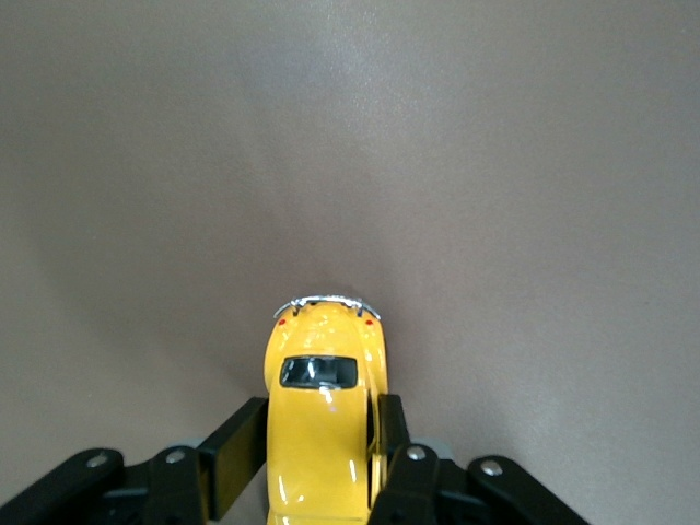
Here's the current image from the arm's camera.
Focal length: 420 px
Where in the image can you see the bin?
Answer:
not visible
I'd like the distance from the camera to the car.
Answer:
around 5.5 inches
